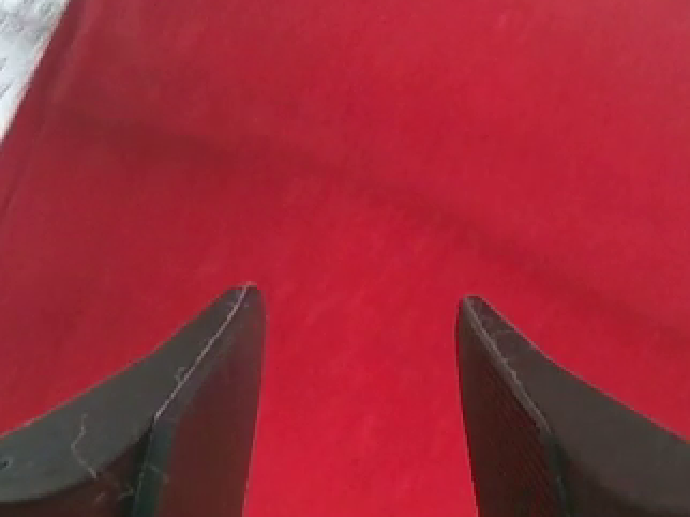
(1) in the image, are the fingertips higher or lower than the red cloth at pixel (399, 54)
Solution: lower
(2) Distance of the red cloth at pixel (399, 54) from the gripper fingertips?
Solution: 9.2 cm
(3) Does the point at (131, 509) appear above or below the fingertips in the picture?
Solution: below
